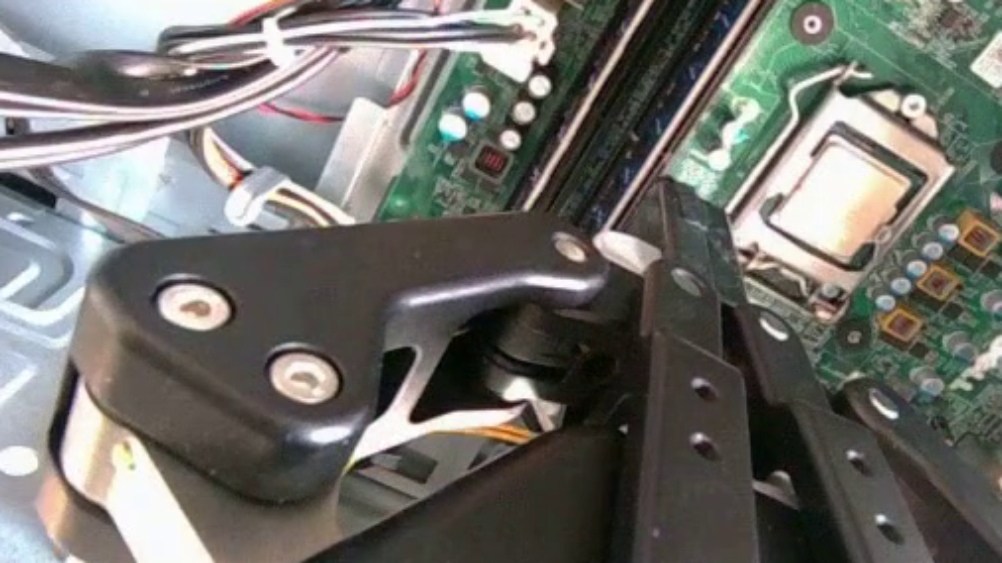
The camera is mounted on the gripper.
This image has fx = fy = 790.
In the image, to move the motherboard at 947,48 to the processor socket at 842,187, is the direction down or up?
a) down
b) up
a)
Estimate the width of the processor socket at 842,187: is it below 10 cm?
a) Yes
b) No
a)
